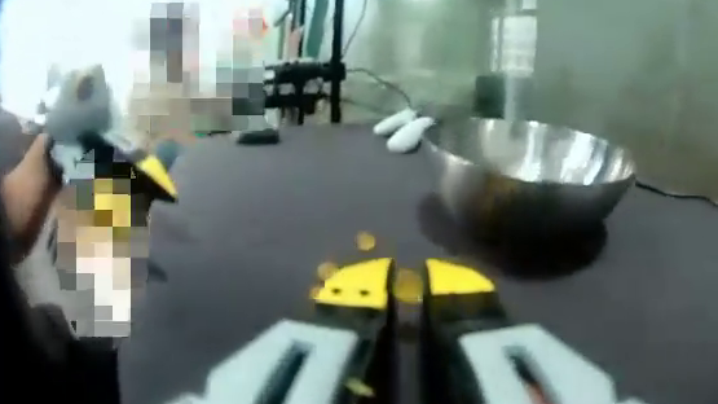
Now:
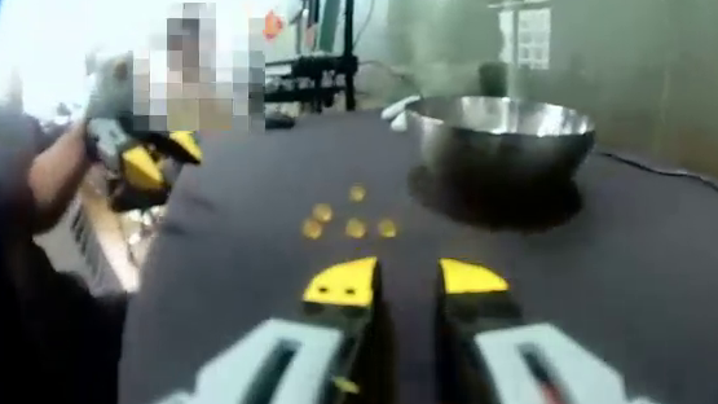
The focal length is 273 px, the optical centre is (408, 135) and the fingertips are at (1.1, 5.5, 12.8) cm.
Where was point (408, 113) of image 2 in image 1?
[424, 142]
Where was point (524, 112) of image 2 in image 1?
[549, 141]
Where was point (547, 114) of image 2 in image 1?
[574, 143]
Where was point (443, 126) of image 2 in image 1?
[473, 169]
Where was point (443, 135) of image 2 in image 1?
[472, 179]
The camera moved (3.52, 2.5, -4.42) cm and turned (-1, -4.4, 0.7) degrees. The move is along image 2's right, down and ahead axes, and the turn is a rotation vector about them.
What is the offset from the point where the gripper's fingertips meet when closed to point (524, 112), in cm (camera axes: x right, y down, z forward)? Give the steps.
In image 1: (549, 141)
Lens distortion: too large to triangulate
Depth by eye: about 33.7 cm
Right of the camera: about 15.4 cm
Down from the camera: about -3.1 cm
From the fingertips = (right, down, depth) - fingertips = (15.4, -3.1, 33.7) - (1.1, 5.5, 12.8) = (14.3, -8.6, 20.9) cm
Between the fingers? no
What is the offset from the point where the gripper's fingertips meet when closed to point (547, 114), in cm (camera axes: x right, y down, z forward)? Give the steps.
In image 1: (574, 143)
Lens distortion: too large to triangulate
Depth by eye: about 31.3 cm
Right of the camera: about 17.7 cm
Down from the camera: about -2.7 cm
From the fingertips = (right, down, depth) - fingertips = (17.7, -2.7, 31.3) - (1.1, 5.5, 12.8) = (16.6, -8.2, 18.5) cm
Between the fingers? no
